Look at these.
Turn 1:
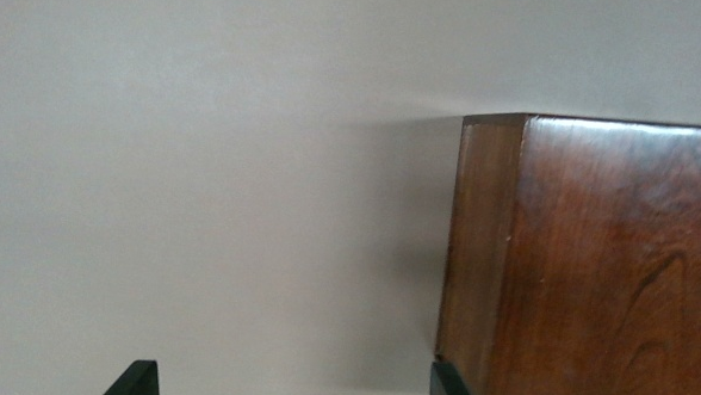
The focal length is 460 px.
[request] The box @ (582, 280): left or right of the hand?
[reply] right
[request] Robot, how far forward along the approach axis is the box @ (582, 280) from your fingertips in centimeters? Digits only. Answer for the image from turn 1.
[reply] 26.0
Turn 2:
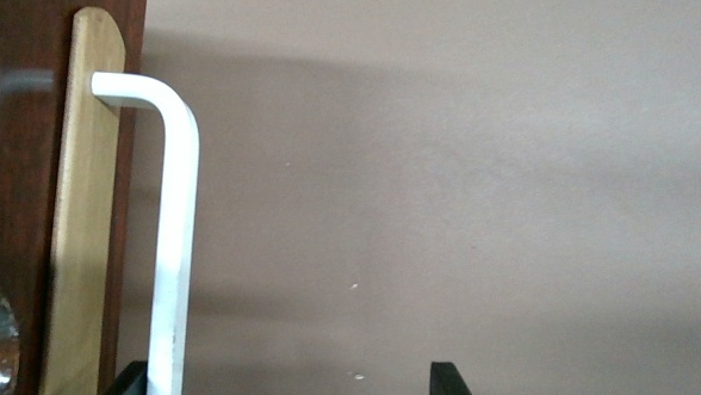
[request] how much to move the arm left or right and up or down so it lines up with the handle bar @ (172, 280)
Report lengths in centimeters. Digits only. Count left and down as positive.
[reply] [+3.4, -4.4]
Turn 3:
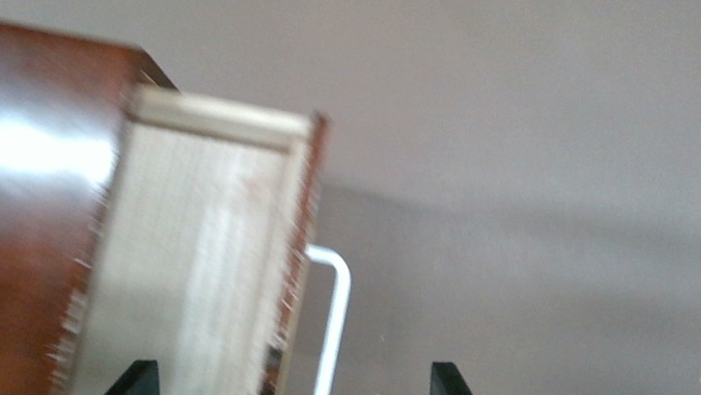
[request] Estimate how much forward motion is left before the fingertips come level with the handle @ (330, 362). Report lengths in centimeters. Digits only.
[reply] 26.7
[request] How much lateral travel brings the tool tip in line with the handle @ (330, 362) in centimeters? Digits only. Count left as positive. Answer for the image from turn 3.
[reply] -1.7
